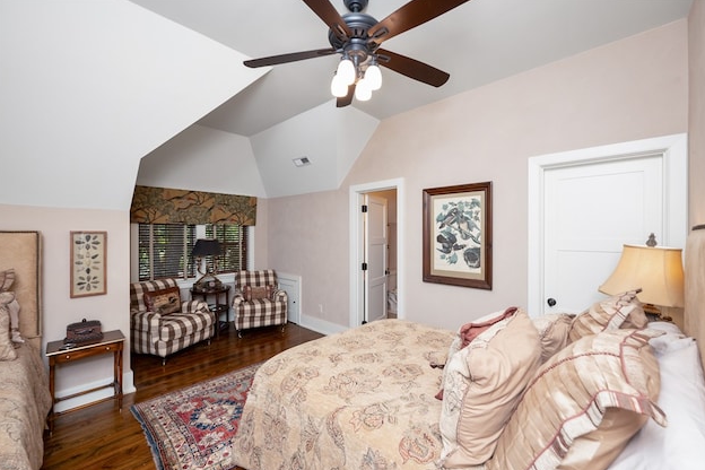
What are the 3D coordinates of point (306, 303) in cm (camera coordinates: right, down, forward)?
(-70, 106, 465)

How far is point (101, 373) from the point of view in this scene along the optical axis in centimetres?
277

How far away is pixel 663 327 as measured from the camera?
145cm

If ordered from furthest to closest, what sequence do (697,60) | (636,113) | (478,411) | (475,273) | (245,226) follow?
(245,226)
(475,273)
(636,113)
(697,60)
(478,411)

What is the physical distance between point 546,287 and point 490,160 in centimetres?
119

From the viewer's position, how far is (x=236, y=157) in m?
4.51

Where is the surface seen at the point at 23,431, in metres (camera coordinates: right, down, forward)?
(-1.57, 0.94, 1.45)

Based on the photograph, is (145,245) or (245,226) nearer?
(145,245)

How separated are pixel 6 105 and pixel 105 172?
0.67 m

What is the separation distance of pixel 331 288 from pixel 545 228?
274cm

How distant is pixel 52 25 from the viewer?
72.3 inches

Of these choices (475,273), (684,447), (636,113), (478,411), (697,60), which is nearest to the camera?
(684,447)

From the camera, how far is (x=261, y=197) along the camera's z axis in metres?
5.22

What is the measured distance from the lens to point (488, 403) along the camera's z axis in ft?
3.18

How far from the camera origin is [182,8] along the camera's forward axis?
193cm

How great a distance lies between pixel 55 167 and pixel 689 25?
14.7ft

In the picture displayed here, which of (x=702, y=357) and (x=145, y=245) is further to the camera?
(x=145, y=245)

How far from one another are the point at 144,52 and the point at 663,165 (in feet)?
11.8

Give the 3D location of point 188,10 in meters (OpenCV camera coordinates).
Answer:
(-1.05, -1.44, 1.95)

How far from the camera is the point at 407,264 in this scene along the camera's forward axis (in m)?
3.37

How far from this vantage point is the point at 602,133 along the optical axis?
218 centimetres

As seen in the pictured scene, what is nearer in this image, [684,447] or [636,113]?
[684,447]

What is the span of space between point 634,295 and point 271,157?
4.19m
